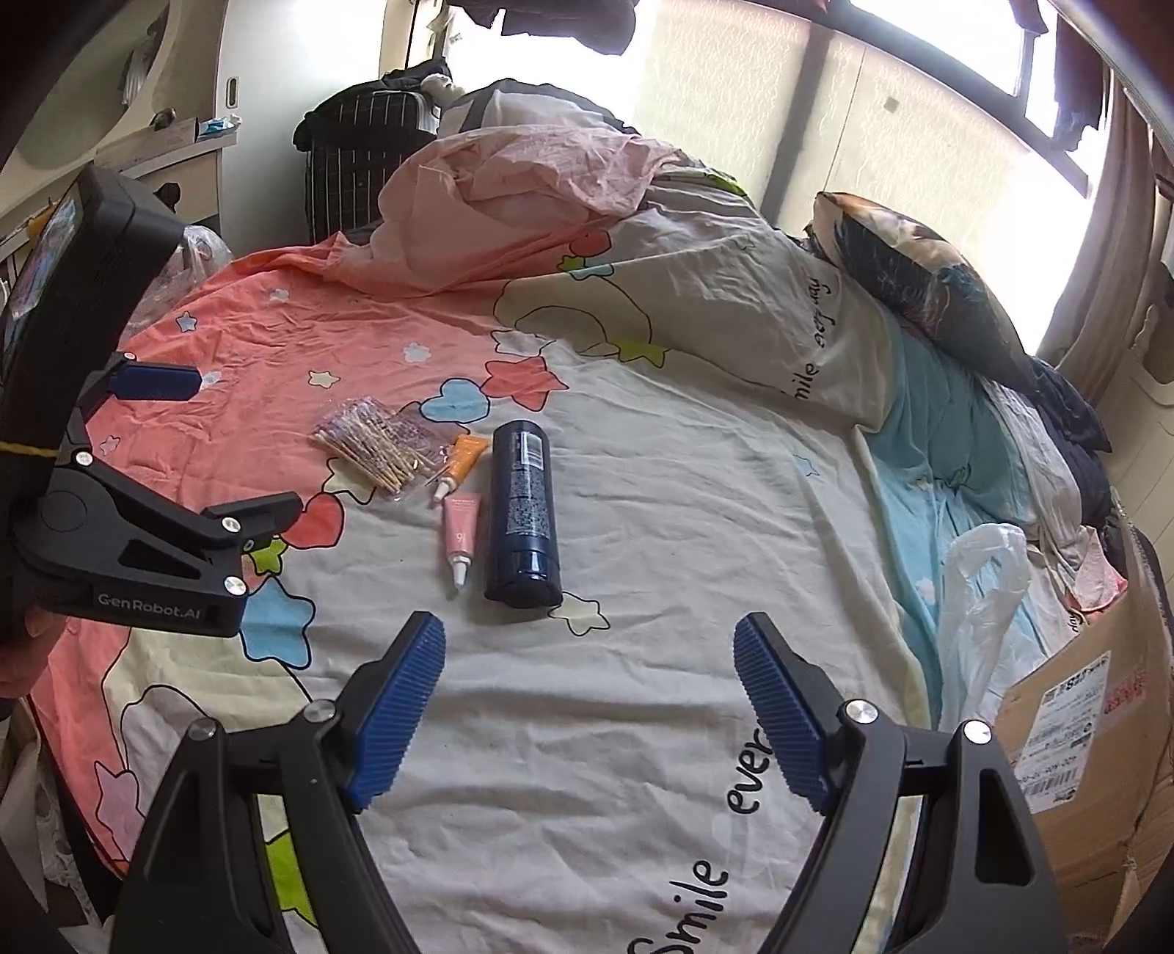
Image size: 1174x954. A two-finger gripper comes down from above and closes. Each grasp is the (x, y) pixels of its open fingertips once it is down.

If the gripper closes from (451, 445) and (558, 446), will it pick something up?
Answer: No

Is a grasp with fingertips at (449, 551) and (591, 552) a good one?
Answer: Yes

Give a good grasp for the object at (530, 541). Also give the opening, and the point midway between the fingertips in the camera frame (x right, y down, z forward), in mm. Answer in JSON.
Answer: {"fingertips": [[473, 509], [567, 511]], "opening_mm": 61, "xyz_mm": [-43, 6, 285]}

